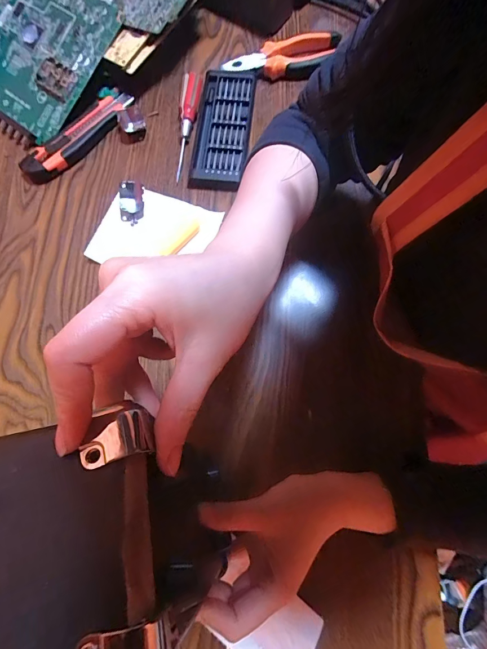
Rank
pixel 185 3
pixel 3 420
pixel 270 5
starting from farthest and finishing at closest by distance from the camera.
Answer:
pixel 270 5, pixel 185 3, pixel 3 420

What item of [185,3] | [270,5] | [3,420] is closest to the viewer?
[3,420]

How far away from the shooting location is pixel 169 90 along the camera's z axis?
442 millimetres

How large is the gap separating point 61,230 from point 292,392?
329 millimetres

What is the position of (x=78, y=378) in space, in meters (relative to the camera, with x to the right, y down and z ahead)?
(-0.062, 0.020, 0.125)

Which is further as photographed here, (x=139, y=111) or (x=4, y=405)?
(x=139, y=111)

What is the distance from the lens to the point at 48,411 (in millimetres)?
346

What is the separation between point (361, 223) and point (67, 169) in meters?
0.359

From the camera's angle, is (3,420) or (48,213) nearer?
(3,420)

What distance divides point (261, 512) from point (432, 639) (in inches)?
8.05

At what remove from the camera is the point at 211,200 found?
1.317 feet

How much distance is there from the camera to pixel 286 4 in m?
0.446

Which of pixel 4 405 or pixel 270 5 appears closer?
pixel 4 405

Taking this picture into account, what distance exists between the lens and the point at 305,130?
0.857 feet

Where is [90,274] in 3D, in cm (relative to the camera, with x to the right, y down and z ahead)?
(-17.5, -5.7, 38.2)

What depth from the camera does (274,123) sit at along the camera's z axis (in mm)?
282

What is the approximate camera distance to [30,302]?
14.67 inches

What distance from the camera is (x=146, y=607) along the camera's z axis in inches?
4.45

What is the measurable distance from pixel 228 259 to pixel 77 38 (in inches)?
17.77

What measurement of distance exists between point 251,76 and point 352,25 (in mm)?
164

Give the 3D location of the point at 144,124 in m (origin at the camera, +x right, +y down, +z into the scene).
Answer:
(-0.126, -0.255, 0.426)

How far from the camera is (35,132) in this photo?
423 millimetres

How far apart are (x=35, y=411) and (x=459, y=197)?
1.330 feet
